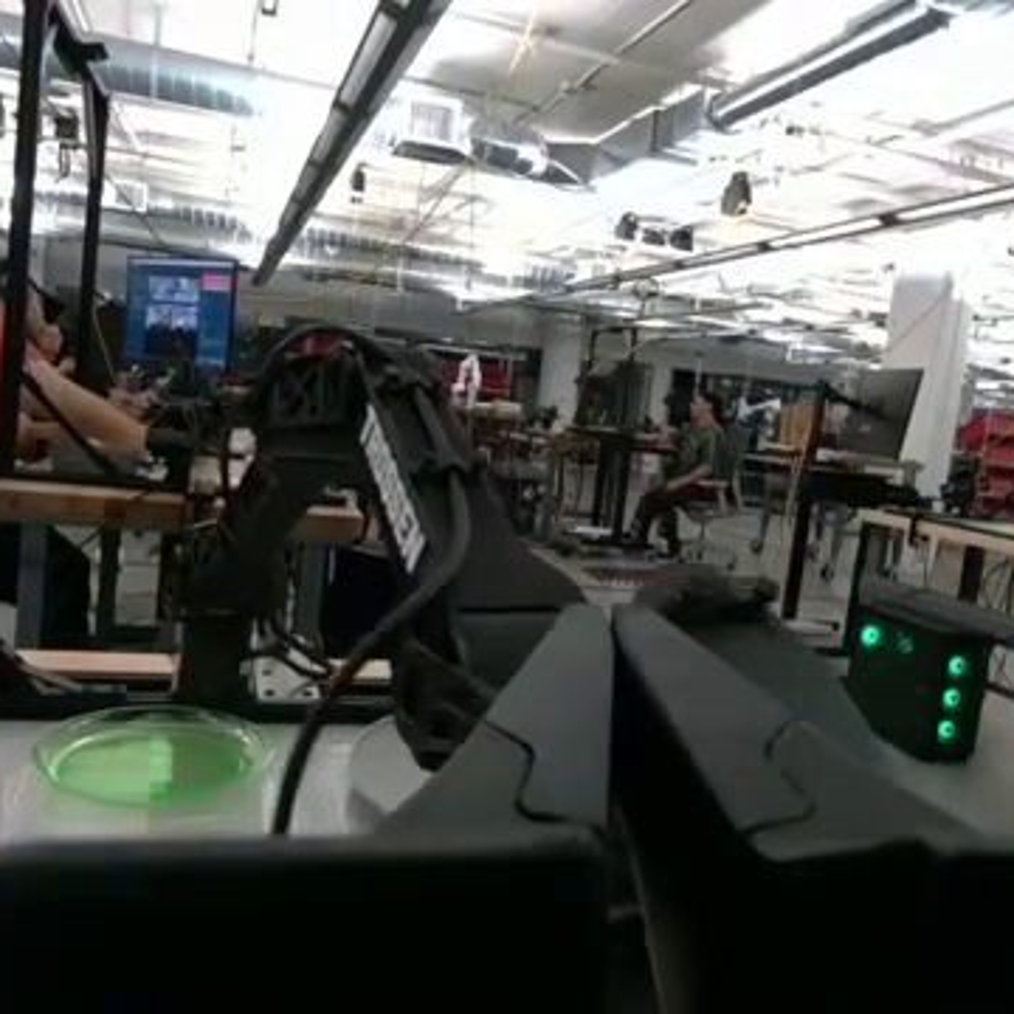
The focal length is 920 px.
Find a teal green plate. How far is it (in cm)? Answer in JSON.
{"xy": [130, 756], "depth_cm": 64.2}
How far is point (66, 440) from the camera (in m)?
2.146
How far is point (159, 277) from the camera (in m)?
3.472
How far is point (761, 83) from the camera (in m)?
4.255
